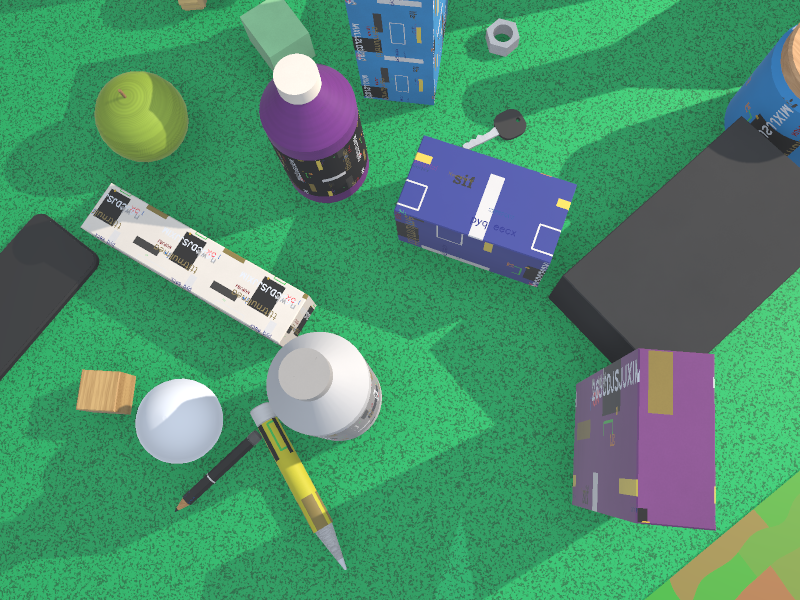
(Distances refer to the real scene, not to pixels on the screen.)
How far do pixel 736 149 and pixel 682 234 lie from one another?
0.257ft

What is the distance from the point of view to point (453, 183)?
1.723 feet

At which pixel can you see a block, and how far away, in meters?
(276,32), 0.602 meters

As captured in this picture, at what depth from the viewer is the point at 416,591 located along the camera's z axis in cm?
53.0

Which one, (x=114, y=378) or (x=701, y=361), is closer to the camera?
(x=701, y=361)

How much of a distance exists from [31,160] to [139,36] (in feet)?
0.48

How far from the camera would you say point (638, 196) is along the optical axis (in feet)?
1.94

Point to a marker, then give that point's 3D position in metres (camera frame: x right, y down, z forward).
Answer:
(297, 478), at (-0.077, 0.134, 0.536)

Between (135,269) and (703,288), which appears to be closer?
(703,288)

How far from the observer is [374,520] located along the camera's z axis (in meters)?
0.54

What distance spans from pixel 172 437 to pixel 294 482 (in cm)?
9.6

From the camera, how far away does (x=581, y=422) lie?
0.53 m

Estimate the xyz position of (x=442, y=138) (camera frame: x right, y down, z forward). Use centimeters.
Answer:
(3.6, -13.8, 61.0)

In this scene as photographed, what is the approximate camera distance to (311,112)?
0.49 m

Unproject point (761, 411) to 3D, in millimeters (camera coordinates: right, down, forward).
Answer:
(276, 85, 547)

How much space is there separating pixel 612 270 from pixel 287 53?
0.33m

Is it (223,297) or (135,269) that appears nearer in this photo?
(223,297)

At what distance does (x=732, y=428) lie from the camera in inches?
21.45

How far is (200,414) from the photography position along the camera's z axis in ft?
1.69
